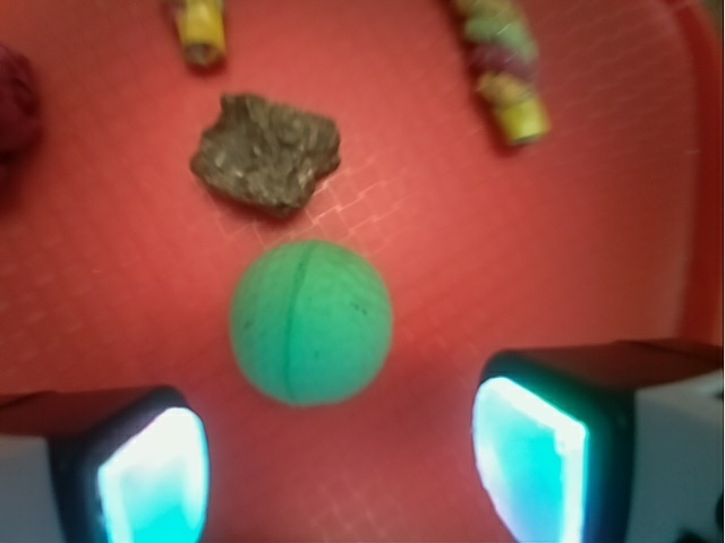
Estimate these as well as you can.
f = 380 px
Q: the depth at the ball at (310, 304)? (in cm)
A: 7.6 centimeters
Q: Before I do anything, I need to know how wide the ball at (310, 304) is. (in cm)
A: 3.6 centimeters
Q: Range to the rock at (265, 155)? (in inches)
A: 3.4 inches
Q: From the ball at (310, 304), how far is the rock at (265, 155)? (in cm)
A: 3.7 centimeters
